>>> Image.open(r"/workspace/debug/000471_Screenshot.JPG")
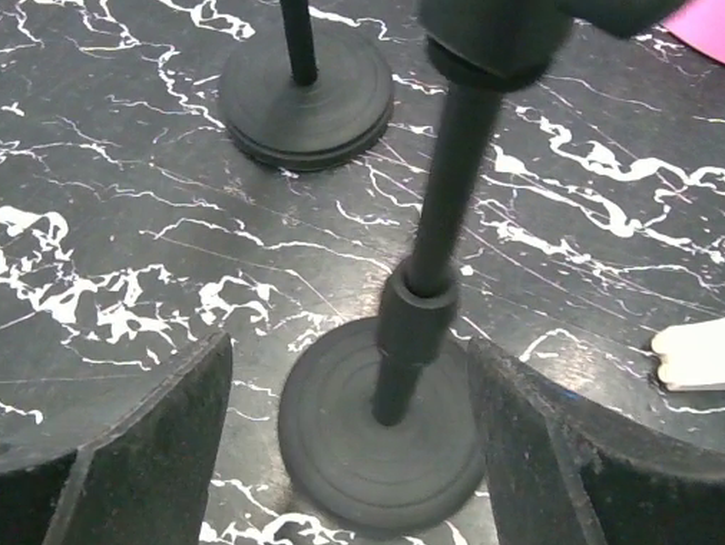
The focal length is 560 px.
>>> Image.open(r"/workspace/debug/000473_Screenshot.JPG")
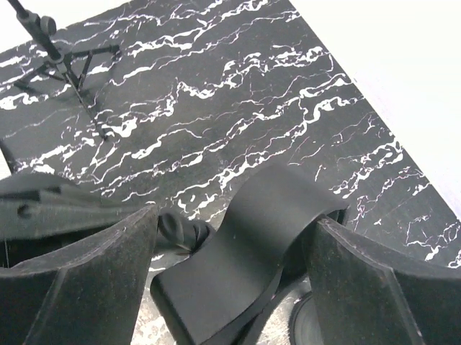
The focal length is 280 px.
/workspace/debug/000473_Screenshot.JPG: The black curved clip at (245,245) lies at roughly 0.141 m from the camera.
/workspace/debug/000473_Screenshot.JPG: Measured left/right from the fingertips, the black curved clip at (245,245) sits 0.009 m to the right.
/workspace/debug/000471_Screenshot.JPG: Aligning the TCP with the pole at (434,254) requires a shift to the right.
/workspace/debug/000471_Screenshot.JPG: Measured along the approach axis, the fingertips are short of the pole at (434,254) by 0.013 m.
